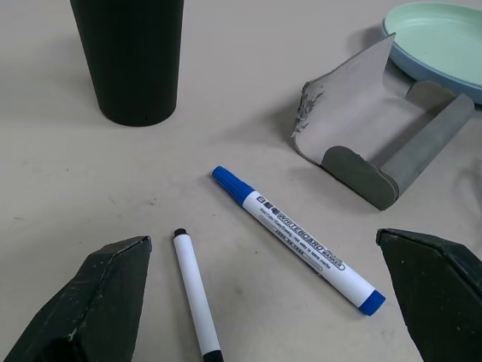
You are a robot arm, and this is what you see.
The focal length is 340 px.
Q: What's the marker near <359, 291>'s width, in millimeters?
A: 12 mm
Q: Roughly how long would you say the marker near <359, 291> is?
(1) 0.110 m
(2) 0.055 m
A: (1)
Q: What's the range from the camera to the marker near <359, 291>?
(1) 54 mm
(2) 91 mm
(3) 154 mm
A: (3)
